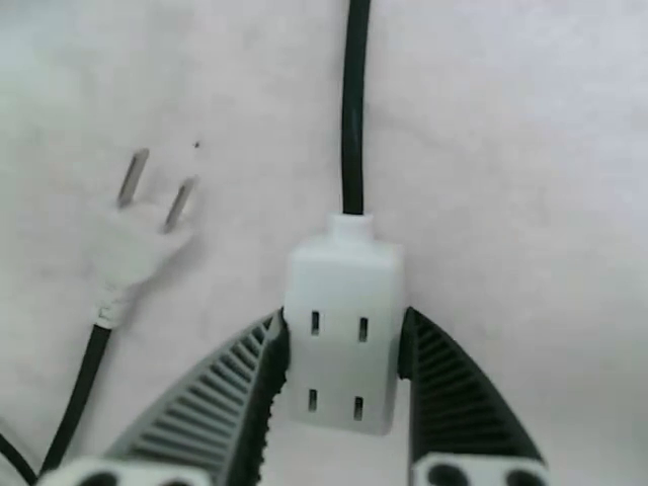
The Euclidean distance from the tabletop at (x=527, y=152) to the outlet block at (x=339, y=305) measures 0.061 metres.
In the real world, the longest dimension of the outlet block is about 0.055 metres.
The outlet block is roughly 0.030 metres across.
